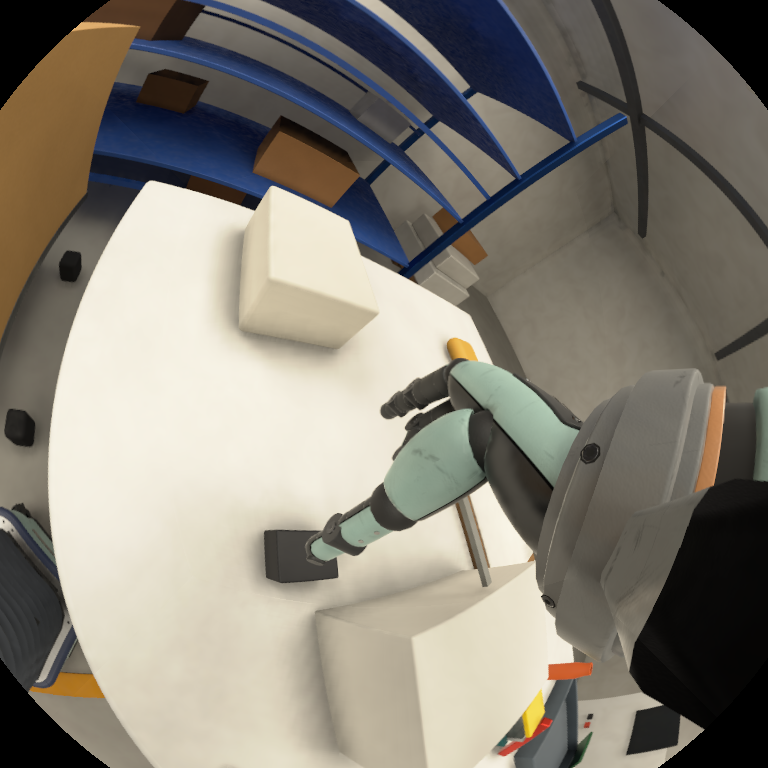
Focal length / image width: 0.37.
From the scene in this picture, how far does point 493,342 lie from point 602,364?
7.167 ft

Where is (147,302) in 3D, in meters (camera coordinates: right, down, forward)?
(-0.218, -0.075, 0.190)

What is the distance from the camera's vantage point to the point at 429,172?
9.278 ft

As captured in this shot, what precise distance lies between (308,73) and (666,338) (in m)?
6.208

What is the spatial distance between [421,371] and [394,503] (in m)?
0.388

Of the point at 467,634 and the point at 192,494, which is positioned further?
the point at 192,494

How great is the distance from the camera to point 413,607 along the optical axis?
6.86 inches

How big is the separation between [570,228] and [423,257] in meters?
4.592

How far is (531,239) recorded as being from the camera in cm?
430.1

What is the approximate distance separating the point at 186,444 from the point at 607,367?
5.628m

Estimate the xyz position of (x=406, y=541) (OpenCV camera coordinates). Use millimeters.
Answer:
(25, 174, 281)

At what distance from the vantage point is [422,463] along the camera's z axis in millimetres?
78

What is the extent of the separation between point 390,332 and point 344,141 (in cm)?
310.0

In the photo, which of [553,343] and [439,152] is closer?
[439,152]

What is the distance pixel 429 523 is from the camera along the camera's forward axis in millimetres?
317

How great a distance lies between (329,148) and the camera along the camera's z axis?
1.277 m

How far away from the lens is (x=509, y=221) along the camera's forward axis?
3827mm

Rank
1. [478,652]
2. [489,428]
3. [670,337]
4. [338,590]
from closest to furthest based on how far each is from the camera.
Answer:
[489,428] < [478,652] < [338,590] < [670,337]

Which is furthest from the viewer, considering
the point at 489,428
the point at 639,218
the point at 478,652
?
the point at 639,218

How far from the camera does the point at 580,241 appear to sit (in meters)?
4.288

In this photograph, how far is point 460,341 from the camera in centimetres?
55.9

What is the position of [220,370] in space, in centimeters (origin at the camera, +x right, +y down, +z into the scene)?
(-14.6, -1.2, 22.5)

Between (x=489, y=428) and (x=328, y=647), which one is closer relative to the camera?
(x=489, y=428)
